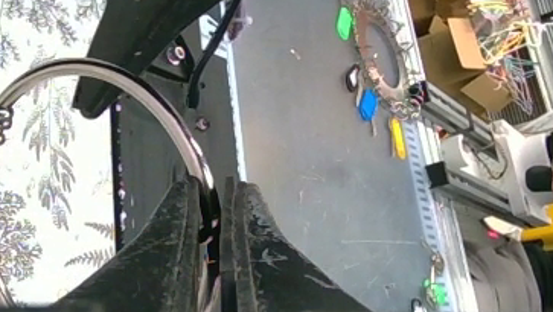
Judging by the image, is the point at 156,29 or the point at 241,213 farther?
the point at 156,29

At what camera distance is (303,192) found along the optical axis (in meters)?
0.57

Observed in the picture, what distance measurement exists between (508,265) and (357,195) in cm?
44.1

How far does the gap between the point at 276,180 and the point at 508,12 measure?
2.99 metres

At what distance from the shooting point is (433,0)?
3281mm

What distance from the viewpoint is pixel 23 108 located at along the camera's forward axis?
354mm

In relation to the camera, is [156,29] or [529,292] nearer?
[156,29]

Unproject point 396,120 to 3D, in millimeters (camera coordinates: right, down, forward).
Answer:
(142, -43, 794)

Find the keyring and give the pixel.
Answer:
(98, 70)

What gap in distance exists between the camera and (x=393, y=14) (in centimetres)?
89.7

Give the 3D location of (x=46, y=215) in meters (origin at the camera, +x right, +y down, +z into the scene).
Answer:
(-0.125, 0.032, 0.349)

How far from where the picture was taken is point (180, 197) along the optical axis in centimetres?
12.4

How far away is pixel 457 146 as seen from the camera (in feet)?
2.98

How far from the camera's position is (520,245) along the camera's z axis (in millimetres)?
1079

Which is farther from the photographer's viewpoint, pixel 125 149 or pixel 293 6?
pixel 293 6

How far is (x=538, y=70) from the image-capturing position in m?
3.78

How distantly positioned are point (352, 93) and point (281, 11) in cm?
13.4
